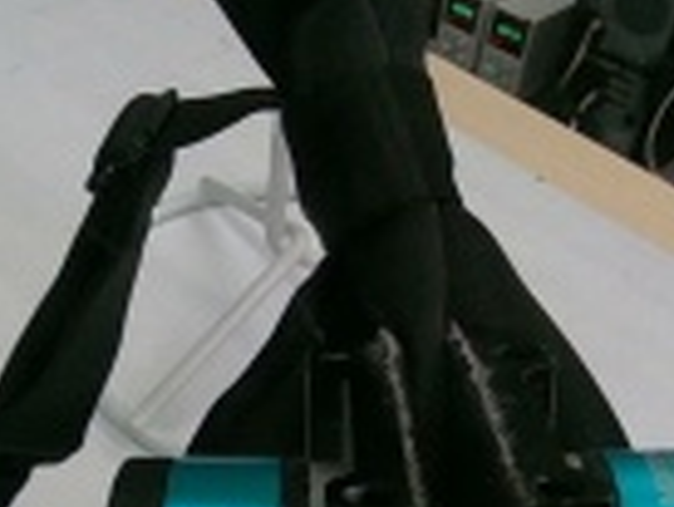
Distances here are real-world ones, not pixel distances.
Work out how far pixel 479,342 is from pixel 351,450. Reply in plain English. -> Best guess: 1.8 centimetres.
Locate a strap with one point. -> 351,86
